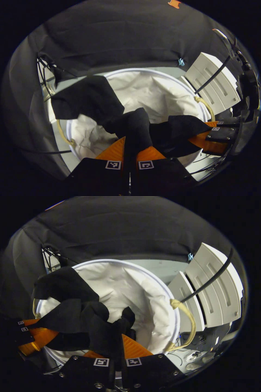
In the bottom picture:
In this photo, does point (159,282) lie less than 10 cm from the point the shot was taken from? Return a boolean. False
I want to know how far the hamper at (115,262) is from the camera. 26.3 cm.
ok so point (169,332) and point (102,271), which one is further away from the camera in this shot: Point (102,271).
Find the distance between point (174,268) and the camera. 95.1 cm.
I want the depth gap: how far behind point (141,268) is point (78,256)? 43.0 cm.
